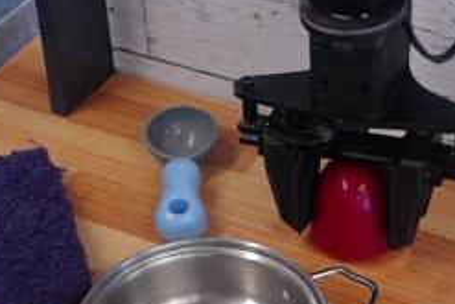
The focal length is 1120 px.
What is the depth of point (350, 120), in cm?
44.3
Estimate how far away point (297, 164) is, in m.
0.47
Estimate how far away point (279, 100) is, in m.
0.46
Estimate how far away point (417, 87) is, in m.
0.46
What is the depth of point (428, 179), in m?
0.45
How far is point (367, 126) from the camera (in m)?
0.44
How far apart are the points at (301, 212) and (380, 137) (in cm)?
5.2
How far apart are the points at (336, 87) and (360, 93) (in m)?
0.01
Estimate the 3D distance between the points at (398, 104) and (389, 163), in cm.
2.5
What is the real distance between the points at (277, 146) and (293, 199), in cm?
2.9
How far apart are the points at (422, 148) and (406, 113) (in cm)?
1.6
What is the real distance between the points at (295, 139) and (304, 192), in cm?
3.2
